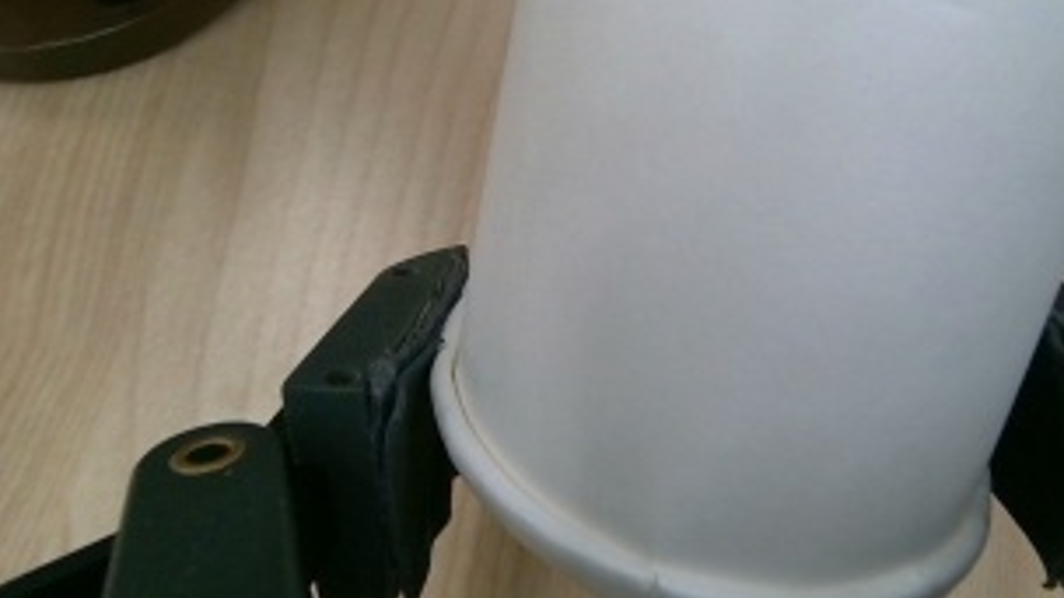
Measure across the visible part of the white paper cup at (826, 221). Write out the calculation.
Physical size ≈ 5.1 cm
Endpoints: (496, 151), (1061, 272)
Size in the image = √((1061 - 496)² + (272 - 151)²) = 578 px
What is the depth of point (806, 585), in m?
0.069
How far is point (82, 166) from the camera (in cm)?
14.6
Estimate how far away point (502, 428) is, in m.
0.073
